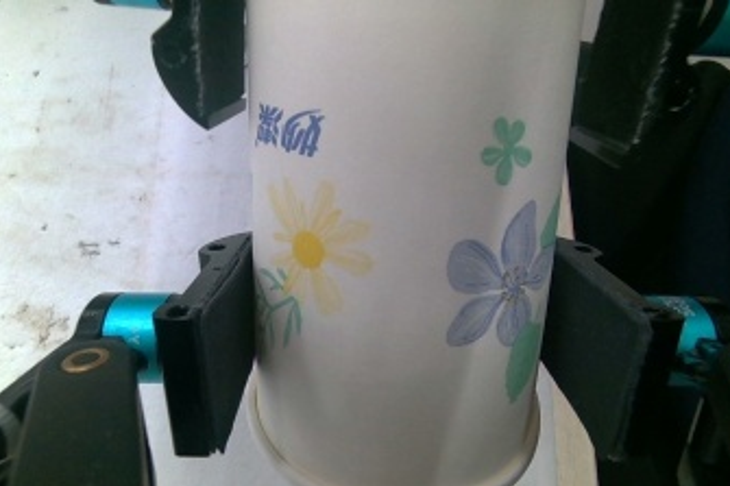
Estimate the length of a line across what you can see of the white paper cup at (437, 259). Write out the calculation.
Real span ≈ 4.5 cm
Opposite edges: (253, 259), (552, 259)
Apparent span = 552 − 253 = 299 px
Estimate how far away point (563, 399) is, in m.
0.151
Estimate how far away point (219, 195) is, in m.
0.176
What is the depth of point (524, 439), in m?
0.081
